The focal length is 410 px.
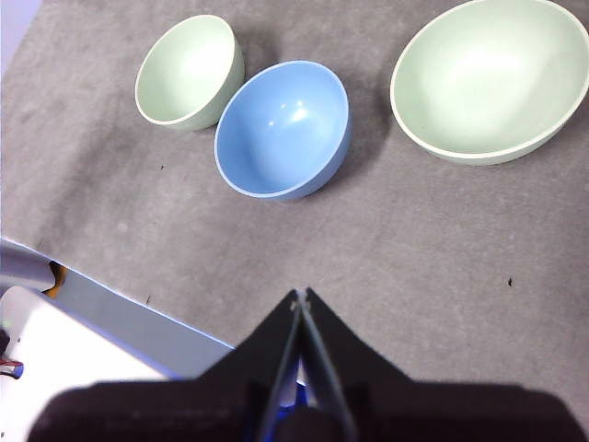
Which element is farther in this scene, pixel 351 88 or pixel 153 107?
pixel 153 107

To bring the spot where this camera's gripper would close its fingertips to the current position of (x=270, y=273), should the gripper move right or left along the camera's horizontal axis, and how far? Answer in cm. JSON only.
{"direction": "left", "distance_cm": 3.2}

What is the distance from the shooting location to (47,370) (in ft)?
1.600

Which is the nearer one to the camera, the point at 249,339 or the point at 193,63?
the point at 249,339

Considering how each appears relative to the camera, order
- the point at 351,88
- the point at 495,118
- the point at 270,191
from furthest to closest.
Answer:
the point at 351,88, the point at 270,191, the point at 495,118

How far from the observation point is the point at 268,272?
0.400 metres

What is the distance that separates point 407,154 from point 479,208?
8.1 cm

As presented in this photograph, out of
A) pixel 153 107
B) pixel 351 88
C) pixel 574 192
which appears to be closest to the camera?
pixel 574 192

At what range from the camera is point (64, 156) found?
60.2 centimetres

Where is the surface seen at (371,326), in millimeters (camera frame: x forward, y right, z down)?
(342, 57, 88)

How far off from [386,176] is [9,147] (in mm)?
637

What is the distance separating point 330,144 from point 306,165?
1.25 inches

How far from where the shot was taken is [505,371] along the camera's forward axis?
0.957 ft

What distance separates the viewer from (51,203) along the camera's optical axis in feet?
1.906

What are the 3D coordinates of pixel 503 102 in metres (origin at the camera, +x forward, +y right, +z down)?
(0.348, 0.169, -0.098)

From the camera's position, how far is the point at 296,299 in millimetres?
121

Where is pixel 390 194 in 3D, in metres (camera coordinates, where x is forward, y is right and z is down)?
(0.370, 0.079, -0.022)

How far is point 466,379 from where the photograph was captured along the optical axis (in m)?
0.301

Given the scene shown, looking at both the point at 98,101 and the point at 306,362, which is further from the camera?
the point at 98,101

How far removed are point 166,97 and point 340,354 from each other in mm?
477

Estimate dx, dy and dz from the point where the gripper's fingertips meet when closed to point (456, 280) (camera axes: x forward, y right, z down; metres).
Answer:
(0.201, 0.120, 0.018)

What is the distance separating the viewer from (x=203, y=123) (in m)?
0.462

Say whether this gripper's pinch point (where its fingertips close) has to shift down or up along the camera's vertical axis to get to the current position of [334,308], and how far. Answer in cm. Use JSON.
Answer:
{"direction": "down", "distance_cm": 4.8}

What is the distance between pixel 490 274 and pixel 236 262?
0.765ft

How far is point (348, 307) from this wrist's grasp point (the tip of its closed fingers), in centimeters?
23.9

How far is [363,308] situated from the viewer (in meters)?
0.349

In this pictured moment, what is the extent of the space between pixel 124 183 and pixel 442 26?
0.404m
